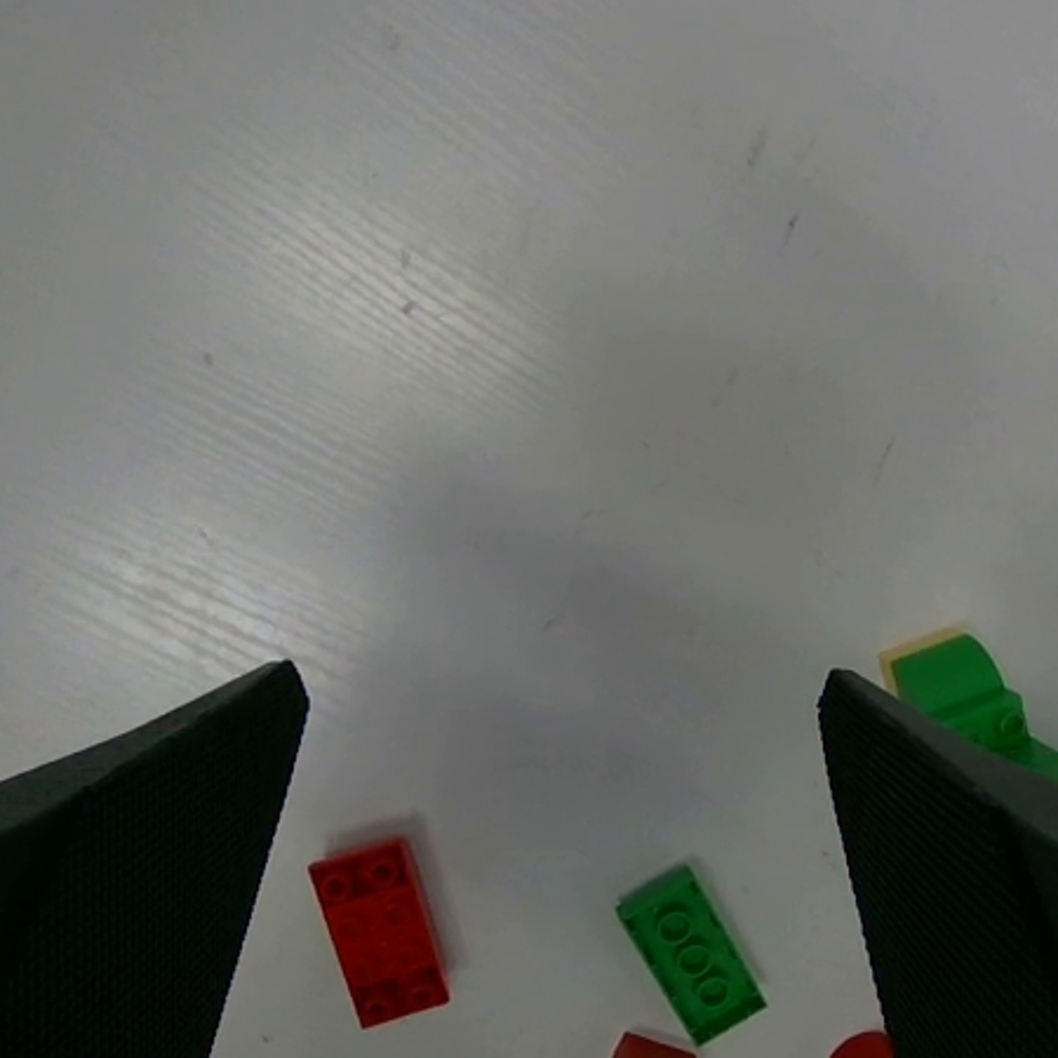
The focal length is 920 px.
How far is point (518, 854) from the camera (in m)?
0.331
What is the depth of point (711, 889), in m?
0.345
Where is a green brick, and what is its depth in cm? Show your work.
Pixel: (692, 953)
Edges: (654, 976), (727, 933)
Size in pixels = sqrt((727 - 654)^2 + (976 - 933)^2) = 85 px
Actual size ≈ 3.1 cm
Distance = focal length * actual size / size in pixels = 920 * 3.1 / 85 = 33.6 cm
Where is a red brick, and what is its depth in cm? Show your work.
Pixel: (382, 932)
Edges: (335, 944), (432, 915)
Size in pixels = sqrt((432 - 335)^2 + (944 - 915)^2) = 101 px
Actual size ≈ 3.3 cm
Distance = focal length * actual size / size in pixels = 920 * 3.3 / 101 = 30.1 cm
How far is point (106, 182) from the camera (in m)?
0.275
